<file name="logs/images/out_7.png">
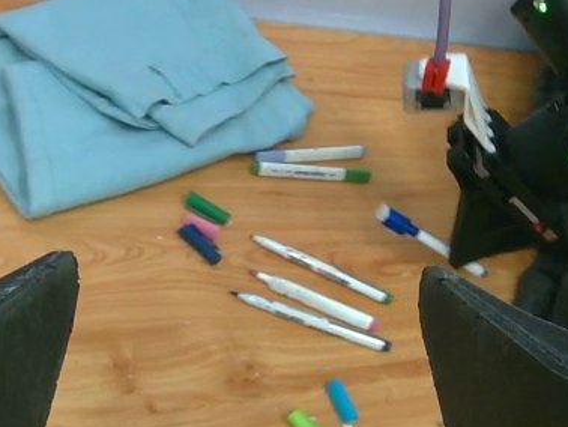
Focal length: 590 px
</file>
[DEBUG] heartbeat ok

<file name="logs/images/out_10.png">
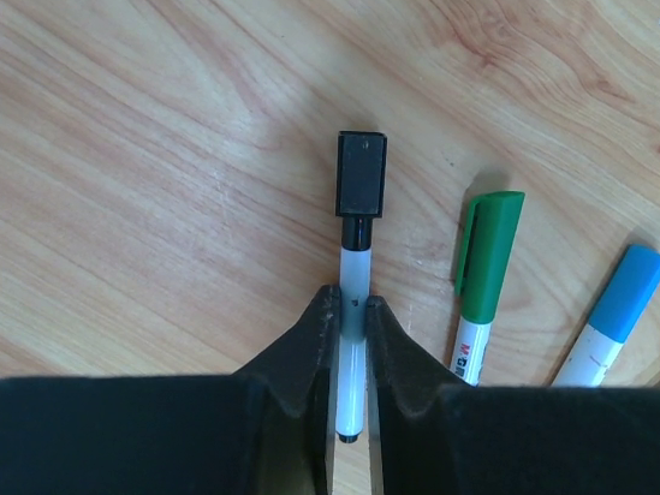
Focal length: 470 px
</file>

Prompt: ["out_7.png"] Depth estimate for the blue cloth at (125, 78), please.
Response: about 51.6 centimeters

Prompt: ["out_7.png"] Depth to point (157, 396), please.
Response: about 40.2 centimeters

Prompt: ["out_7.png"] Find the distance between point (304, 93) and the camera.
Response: about 64.6 centimeters

